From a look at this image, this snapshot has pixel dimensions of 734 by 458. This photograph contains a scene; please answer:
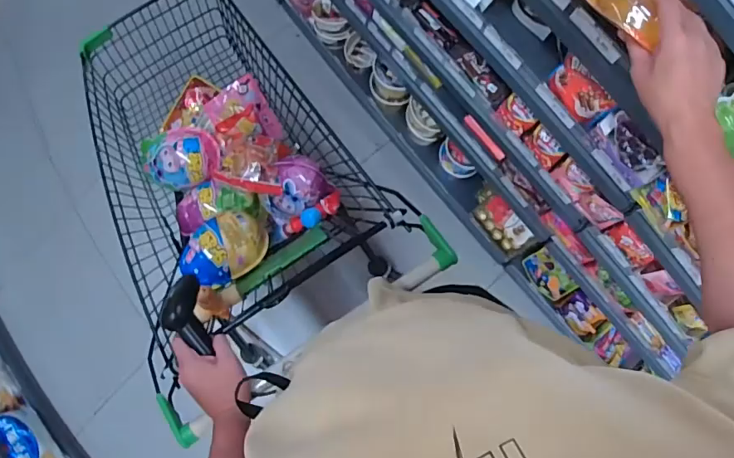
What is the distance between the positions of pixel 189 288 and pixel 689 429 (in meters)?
0.659

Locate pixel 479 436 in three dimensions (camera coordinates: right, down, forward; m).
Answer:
(0.062, 0.125, 0.285)

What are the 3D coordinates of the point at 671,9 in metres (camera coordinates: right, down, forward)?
(0.297, -0.232, 0.420)

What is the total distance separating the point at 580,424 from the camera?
0.258m

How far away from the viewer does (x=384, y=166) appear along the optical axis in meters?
1.805

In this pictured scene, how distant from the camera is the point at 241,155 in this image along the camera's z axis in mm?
1090

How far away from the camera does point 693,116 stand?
415mm

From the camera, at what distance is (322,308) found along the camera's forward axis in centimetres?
158.3

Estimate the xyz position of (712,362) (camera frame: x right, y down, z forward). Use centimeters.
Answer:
(25.6, 10.7, 31.5)

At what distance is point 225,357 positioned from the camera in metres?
0.677

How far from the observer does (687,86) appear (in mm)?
418

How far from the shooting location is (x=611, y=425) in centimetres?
24.8

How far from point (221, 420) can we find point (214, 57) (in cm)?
99.6

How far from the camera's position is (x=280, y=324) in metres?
1.598
